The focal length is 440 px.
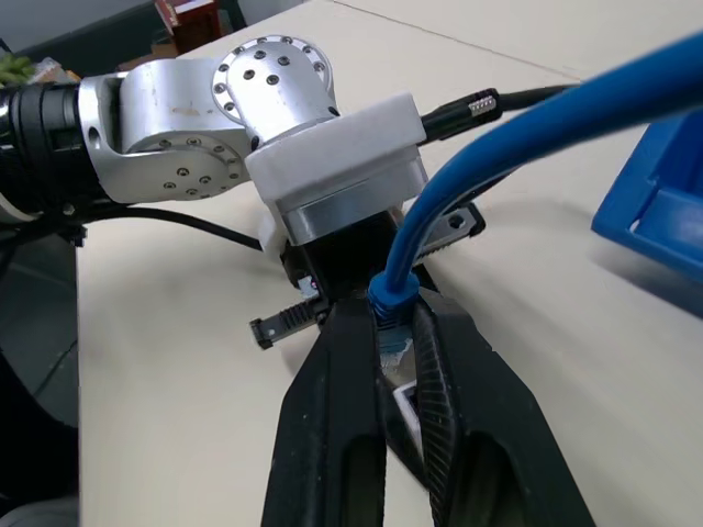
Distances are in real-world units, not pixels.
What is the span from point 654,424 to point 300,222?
0.502ft

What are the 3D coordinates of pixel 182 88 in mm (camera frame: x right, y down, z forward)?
(-70, -75, 185)

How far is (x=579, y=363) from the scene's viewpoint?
0.602 feet

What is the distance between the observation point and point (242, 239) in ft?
0.797

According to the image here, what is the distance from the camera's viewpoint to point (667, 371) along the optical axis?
0.567 feet

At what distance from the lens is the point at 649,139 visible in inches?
6.81

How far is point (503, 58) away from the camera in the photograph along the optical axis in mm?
367

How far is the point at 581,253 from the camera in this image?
0.719ft

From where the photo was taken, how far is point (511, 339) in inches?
7.80

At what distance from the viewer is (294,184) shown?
0.385ft

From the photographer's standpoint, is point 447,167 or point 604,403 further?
point 604,403

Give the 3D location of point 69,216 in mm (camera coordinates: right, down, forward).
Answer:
(-135, -23, 211)

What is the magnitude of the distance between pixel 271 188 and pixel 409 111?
0.044 meters

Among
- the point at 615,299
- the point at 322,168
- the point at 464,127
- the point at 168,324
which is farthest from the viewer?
the point at 168,324

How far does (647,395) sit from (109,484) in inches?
9.15

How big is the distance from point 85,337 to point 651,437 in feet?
0.964

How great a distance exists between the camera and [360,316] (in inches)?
3.16

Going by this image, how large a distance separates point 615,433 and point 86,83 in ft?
0.851

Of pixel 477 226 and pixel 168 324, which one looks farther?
pixel 168 324

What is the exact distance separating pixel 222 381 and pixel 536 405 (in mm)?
182

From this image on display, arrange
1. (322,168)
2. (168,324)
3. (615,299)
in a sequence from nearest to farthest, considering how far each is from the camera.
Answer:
1. (322,168)
2. (615,299)
3. (168,324)

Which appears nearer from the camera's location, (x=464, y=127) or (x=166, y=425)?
(x=464, y=127)

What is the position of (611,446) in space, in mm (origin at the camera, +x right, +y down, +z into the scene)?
(99, 68, 160)
